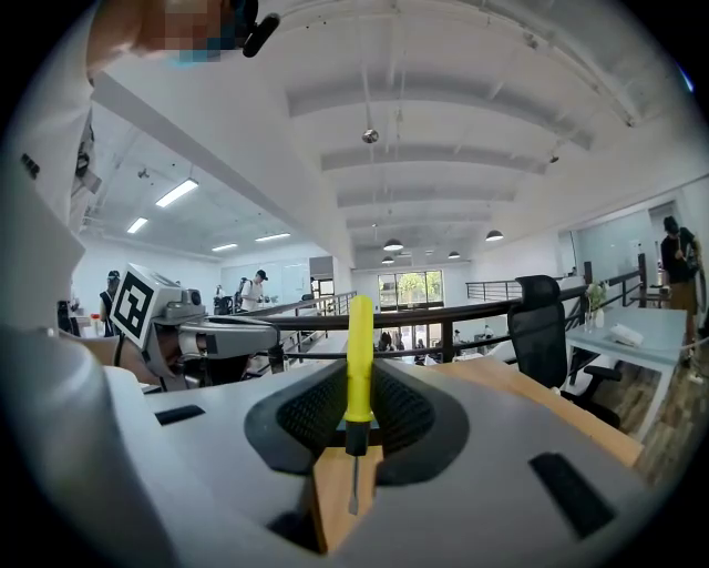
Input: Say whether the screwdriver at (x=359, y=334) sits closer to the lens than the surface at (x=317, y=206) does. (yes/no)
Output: yes
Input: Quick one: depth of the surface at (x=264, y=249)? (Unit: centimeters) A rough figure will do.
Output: 542 centimeters.
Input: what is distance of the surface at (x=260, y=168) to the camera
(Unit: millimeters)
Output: It's about 1397 millimeters away.
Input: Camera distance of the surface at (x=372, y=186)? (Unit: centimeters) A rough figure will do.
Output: Estimated at 395 centimeters.
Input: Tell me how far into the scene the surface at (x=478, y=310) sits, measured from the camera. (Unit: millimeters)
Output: Looks like 844 millimeters.
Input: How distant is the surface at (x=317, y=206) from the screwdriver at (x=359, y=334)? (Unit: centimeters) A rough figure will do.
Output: approx 346 centimeters
